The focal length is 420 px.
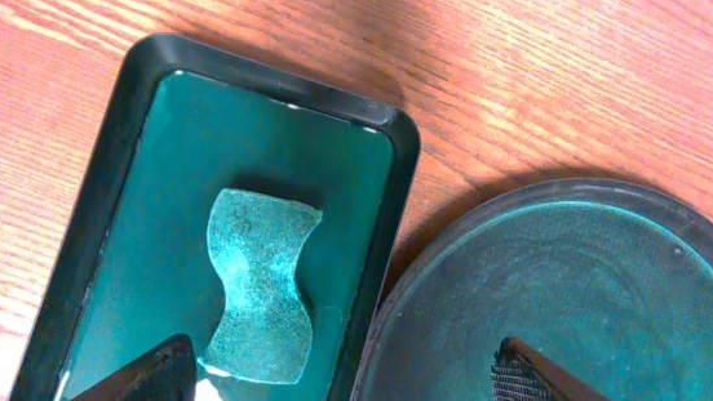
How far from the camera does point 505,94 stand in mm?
327

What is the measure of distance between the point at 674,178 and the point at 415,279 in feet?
0.775

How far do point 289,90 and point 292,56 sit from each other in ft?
0.117

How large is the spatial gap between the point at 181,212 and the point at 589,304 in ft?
1.009

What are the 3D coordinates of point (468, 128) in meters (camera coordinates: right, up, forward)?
(0.084, 0.054, 0.320)

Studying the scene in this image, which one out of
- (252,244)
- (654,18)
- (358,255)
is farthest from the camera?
(654,18)

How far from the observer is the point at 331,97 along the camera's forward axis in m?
0.279

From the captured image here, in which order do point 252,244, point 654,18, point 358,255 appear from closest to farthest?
1. point 252,244
2. point 358,255
3. point 654,18

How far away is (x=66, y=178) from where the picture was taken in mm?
271

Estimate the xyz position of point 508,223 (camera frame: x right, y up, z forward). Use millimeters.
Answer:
(112, -17, 314)

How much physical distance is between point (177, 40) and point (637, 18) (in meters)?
0.358

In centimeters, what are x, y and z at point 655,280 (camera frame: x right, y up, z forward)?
(23.4, -6.3, 33.1)

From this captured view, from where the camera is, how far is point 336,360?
288 mm

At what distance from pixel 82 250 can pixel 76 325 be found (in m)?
0.052

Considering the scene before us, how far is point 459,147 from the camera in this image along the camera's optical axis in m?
0.318

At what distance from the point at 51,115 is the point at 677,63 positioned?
0.480m

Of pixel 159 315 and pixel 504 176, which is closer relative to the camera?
pixel 159 315

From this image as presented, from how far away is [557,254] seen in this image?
0.320 meters

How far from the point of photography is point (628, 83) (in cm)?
34.6

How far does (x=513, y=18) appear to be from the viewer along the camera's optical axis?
0.334 m

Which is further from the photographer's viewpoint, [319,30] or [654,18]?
[654,18]

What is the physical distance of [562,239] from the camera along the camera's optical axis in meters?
0.321

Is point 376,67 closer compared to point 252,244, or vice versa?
point 252,244
